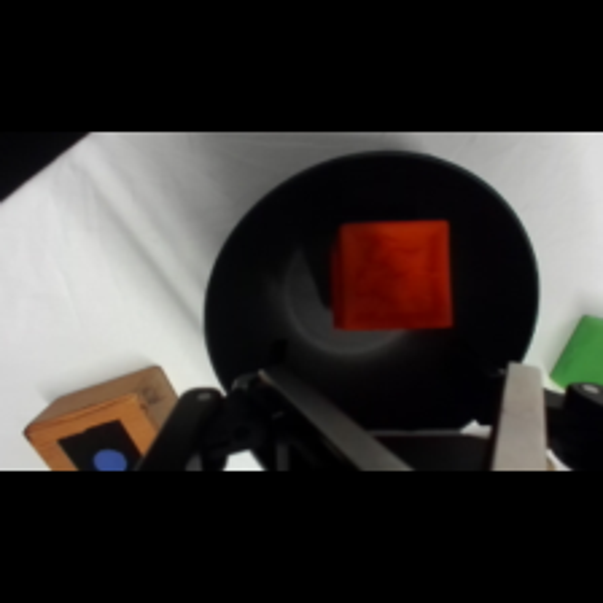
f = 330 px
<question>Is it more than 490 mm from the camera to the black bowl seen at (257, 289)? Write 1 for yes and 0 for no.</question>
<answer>0</answer>
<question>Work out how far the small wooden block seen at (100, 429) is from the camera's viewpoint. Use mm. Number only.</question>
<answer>216</answer>
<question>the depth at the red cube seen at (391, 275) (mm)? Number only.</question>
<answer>153</answer>
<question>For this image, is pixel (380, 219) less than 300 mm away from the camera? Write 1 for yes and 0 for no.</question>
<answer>1</answer>
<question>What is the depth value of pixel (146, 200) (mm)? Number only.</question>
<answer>206</answer>
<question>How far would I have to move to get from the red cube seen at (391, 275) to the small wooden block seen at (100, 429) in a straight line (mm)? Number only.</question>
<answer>210</answer>
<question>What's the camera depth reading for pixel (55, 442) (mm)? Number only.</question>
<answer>218</answer>
